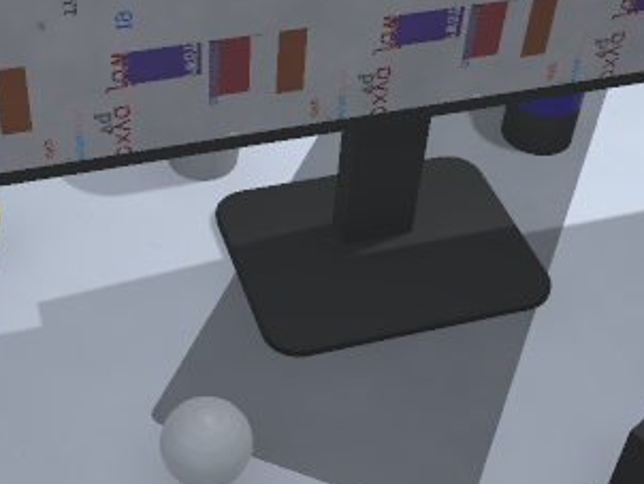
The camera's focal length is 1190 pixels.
The distance of the ball at 205,444 from the spot at pixel 67,192 is about 30.4 centimetres.
The z-distance from the camera to the spot at pixel 416,308 is 84.2 centimetres.
Measured from the camera, the ball at 205,444 is 69.3 centimetres away.
The spot at pixel 497,128 is at a depth of 101.5 centimetres.
The camera is separated from the spot at pixel 365,271 by 86.5 centimetres.
The distance from the spot at pixel 365,271 to the spot at pixel 508,282 is 10.4 centimetres.
The camera's distance to the spot at pixel 355,312 comes out to 83.5 centimetres.
